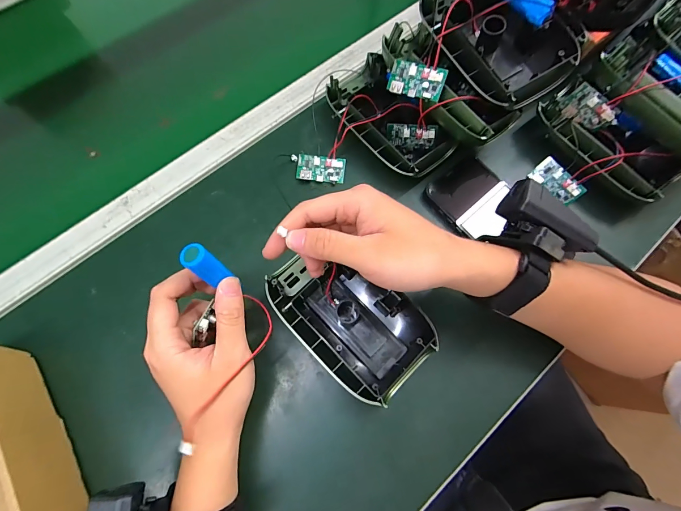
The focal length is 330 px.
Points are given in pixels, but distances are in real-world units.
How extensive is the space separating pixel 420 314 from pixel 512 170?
0.730 ft

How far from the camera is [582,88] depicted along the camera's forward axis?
34.5 cm

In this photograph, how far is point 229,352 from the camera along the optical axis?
0.818ft

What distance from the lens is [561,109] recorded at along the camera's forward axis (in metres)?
0.36

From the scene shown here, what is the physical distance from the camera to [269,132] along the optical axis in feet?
1.35

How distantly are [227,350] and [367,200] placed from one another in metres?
0.15

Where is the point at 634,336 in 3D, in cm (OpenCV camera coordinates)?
(24.0, 6.6, 27.1)

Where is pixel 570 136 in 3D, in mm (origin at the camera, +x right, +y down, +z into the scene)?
(255, -131, 368)

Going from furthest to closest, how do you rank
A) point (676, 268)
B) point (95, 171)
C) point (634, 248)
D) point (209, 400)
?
point (95, 171) → point (676, 268) → point (634, 248) → point (209, 400)

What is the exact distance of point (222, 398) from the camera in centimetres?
24.4

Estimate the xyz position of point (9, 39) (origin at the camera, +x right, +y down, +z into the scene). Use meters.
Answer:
(-0.570, -0.372, 0.572)

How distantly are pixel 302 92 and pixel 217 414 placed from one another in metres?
0.38

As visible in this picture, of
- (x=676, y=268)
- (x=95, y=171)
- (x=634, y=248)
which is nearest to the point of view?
(x=634, y=248)

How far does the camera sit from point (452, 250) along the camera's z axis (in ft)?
0.77

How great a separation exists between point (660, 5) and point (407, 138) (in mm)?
368

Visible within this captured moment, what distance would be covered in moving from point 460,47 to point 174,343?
0.37 m

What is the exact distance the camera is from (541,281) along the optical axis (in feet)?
0.79

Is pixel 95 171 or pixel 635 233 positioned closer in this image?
pixel 635 233

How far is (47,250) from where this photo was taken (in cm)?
36.3

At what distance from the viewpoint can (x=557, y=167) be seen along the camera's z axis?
373 millimetres

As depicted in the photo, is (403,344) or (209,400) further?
(403,344)

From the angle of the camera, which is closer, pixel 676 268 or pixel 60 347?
pixel 60 347

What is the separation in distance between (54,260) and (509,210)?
45.2 cm
